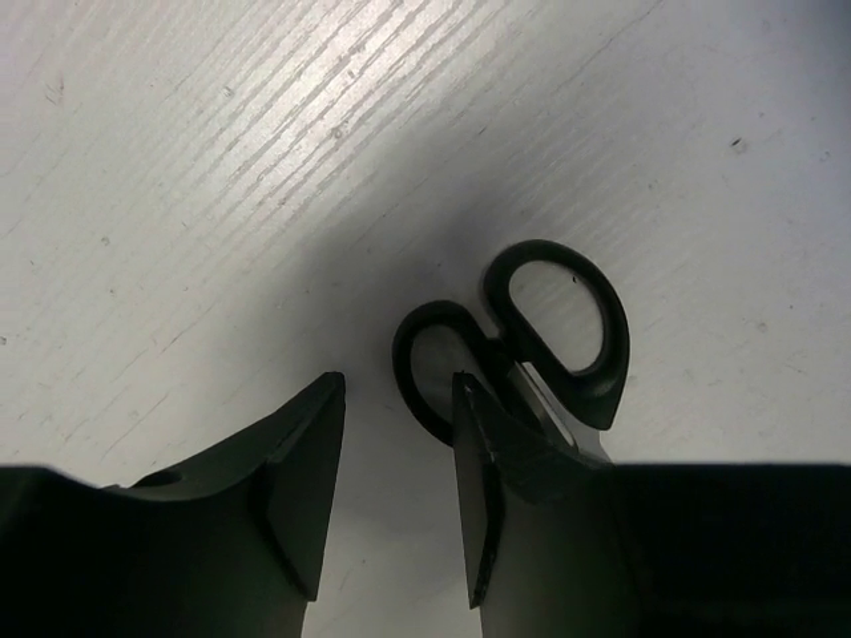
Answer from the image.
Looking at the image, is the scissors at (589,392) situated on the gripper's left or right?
right
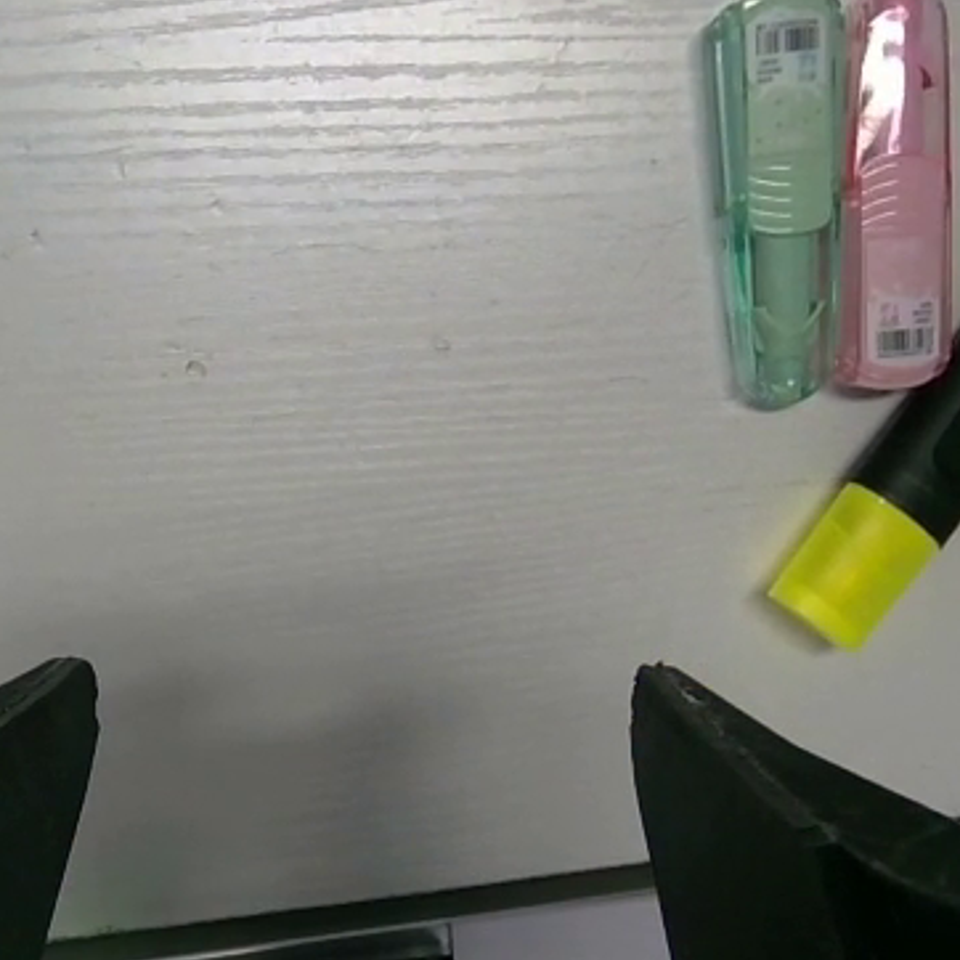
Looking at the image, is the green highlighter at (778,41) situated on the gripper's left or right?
right
